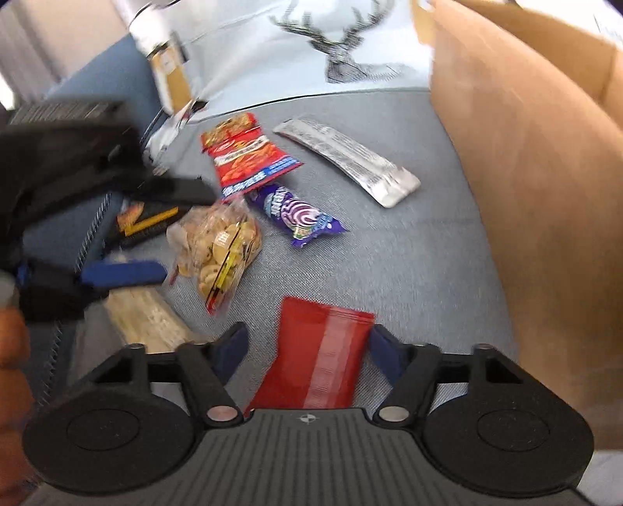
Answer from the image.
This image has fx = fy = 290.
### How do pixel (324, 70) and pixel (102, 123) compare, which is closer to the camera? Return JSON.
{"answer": "pixel (102, 123)"}

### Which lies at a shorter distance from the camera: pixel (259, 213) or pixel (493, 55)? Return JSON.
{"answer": "pixel (493, 55)"}

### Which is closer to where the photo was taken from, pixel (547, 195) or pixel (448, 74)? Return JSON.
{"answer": "pixel (547, 195)"}

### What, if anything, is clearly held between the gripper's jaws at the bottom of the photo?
Nothing clearly held

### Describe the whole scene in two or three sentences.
Several small packets, including red, purple, clear and silvery-white ones, are scattered on a grey fabric surface. A brown cardboard box stands on the right, and a white sheet printed with an antlered deer is at the back. Dark gripper parts frame the bottom of the view, with another dark device and some fingertips at the left.

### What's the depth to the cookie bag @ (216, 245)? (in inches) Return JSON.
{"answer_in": 6.8}

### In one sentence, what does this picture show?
It shows a wrist or gripper camera's view of assorted small packaged items lying on grey fabric next to a brown cardboard box.

